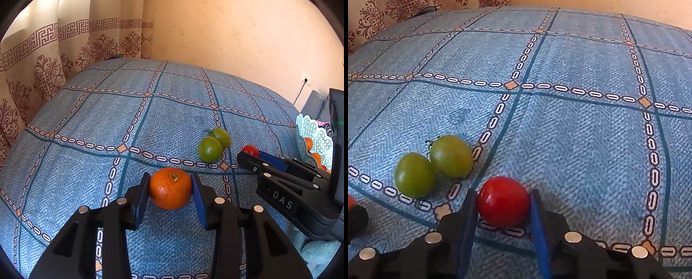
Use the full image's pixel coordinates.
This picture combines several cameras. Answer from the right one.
The depth at pixel (580, 0) is 82.5 cm.
The red tomato seen at (503, 200) has a depth from the camera of 11.0 cm.
The distance from the camera to pixel (365, 257) is 5.7 cm.
Pixel (456, 116) lies at a distance from the red tomato seen at (503, 200) of about 10.4 cm.
Pixel (586, 255) has a depth from the camera of 6.8 cm.
The camera is separated from pixel (650, 224) by 11.1 cm.
The distance from the camera to pixel (382, 24) comes out to 40.3 cm.
From the lens, pixel (455, 194) is about 13.8 cm away.
